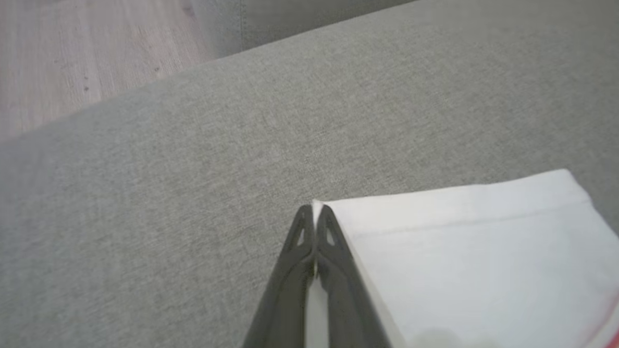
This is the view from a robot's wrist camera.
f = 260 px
<question>How far does the camera sit from the white sleeve at (x=476, y=262)?</question>
<answer>9.7 centimeters.</answer>
<question>How far off is the white sleeve at (x=476, y=262) from the point at (x=585, y=224)?</question>
<answer>5.6 centimeters.</answer>
<question>Between the point at (x=39, y=134) and the point at (x=585, y=224), which is at greater depth?</question>
<answer>The point at (x=39, y=134).</answer>
<question>Report the depth value at the point at (x=199, y=291).</question>
<answer>9.9 centimeters.</answer>
<question>From the viewpoint of this shot, is the point at (x=66, y=173) under 7 centimeters away?</question>
<answer>No.</answer>
<question>Give me the range from the camera to the point at (x=126, y=193).</question>
<answer>11.9 centimeters.</answer>
<question>What is the depth value of the point at (x=595, y=290)?</question>
<answer>8.9 centimeters.</answer>
<question>Quick one: depth of the point at (x=455, y=147)?</question>
<answer>12.4 centimeters.</answer>
